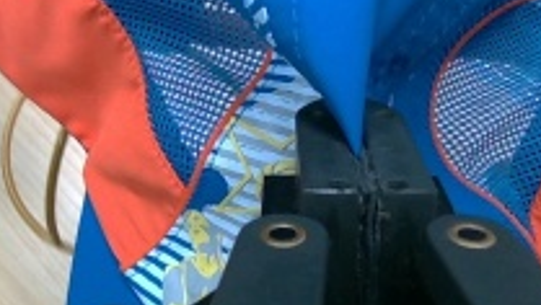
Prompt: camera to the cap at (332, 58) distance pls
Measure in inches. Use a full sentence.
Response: The cap at (332, 58) has a depth from the camera of 3.7in.

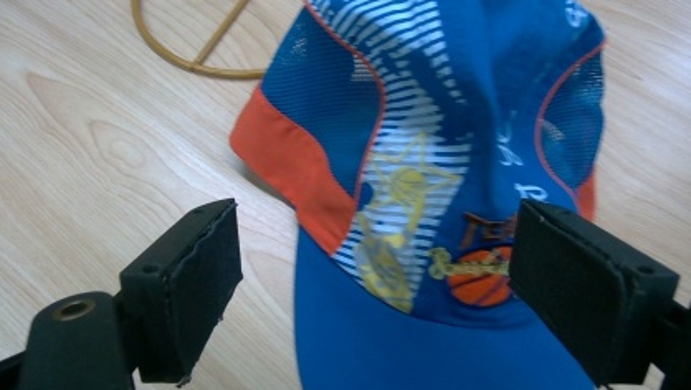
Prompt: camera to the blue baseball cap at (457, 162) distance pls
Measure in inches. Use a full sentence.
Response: The blue baseball cap at (457, 162) has a depth from the camera of 5.0in.

